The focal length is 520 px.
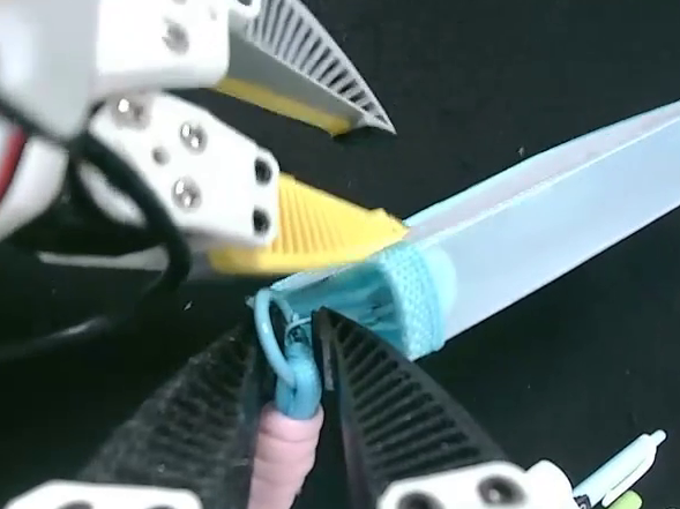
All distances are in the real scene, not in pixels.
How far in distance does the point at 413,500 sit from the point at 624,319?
0.893 ft

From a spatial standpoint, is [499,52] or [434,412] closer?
[434,412]

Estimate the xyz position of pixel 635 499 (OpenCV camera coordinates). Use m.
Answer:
(0.160, 0.133, 0.283)

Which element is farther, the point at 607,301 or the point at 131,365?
the point at 607,301

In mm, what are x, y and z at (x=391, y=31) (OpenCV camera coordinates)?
(28, -122, 289)

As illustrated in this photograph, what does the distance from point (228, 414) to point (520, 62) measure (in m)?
0.295

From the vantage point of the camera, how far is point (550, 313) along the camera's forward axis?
0.290 meters

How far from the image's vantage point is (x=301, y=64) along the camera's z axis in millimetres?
144

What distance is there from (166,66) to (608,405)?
11.27 inches

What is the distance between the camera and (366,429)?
3.68 inches

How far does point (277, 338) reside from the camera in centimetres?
12.4

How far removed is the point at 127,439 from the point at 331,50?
11.4 cm

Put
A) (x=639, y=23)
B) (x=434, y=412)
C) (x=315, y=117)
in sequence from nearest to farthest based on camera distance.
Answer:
(x=434, y=412), (x=315, y=117), (x=639, y=23)

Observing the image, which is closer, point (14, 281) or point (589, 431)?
point (14, 281)

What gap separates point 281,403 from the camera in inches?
4.81

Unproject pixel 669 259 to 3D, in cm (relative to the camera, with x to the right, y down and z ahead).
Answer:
(20.5, 0.3, 32.7)

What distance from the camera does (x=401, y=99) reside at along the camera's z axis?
281mm

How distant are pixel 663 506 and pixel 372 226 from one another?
26.2 centimetres

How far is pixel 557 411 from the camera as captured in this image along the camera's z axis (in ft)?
0.895

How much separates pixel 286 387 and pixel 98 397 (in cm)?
12.0

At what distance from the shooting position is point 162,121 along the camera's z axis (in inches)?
3.62

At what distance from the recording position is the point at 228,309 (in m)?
0.229

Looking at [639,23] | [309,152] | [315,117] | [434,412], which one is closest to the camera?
[434,412]
